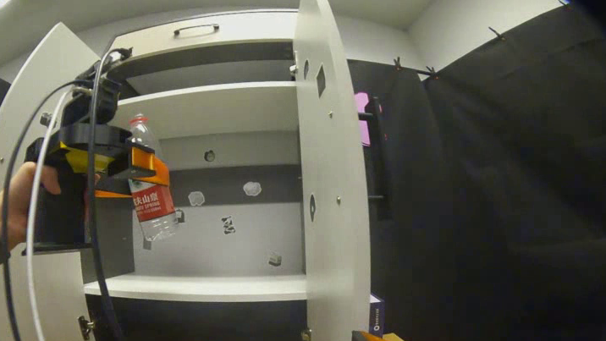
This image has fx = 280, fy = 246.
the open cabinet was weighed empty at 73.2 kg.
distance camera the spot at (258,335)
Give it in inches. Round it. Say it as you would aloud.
Twenty-five inches.
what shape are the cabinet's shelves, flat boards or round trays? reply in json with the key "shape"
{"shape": "flat boards"}
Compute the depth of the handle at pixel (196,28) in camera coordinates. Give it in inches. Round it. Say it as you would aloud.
Twenty-three inches.
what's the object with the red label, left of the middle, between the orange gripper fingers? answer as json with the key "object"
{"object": "plastic bottle"}
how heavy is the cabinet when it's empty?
73.2 kg
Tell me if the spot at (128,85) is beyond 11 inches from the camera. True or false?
True.
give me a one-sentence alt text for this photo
a hand-held gripper device holds an item in front of an open white cabinet, with black curtains hanging to the right.
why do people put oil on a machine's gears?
oil cuts down friction between the gears so they run smoothly and wear out more slowly.
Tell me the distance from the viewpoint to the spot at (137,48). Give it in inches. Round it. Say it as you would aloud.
Twenty-one inches.
